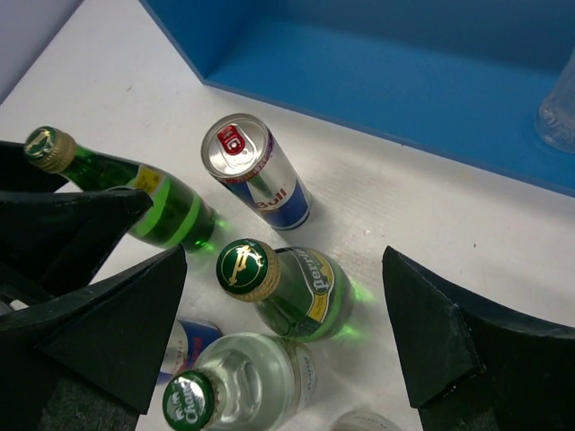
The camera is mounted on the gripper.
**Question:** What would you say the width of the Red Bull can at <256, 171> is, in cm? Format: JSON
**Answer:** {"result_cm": 5.0}

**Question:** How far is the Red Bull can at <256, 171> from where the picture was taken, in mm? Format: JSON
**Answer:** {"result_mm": 242}

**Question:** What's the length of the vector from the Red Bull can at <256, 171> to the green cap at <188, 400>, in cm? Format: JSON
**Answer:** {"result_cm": 14.3}

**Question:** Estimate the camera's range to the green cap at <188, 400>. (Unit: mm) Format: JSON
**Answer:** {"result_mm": 162}

